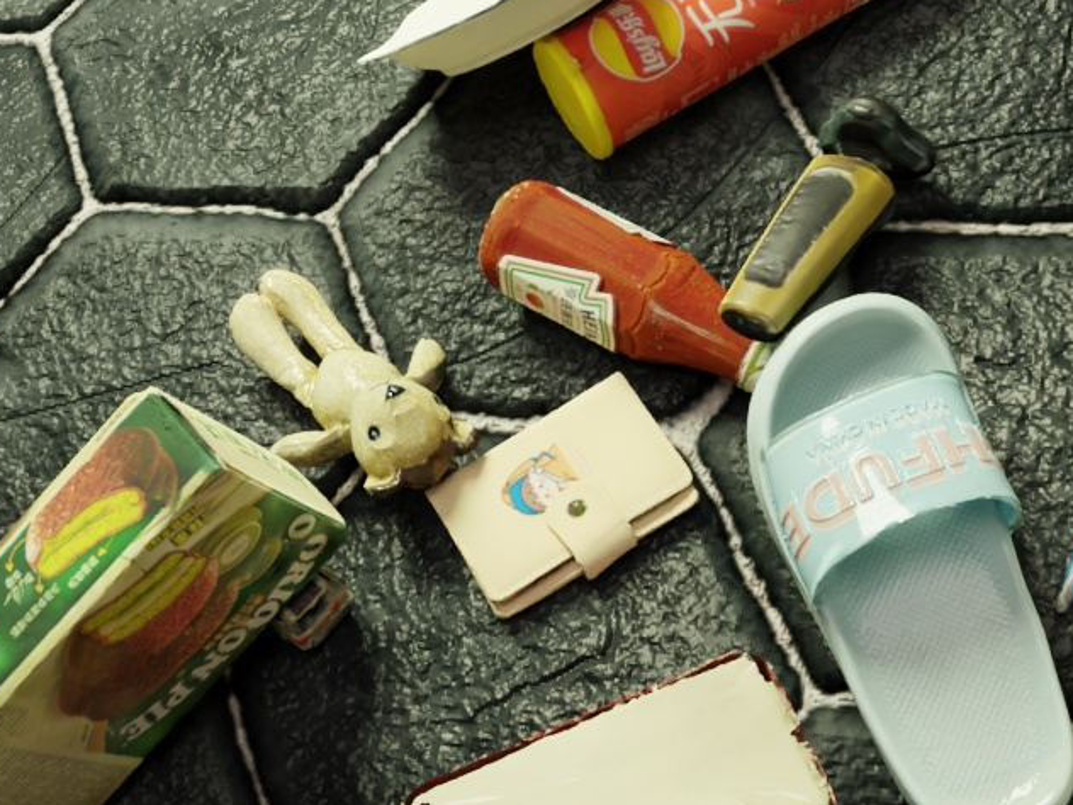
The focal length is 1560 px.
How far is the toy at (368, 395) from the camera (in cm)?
78.4
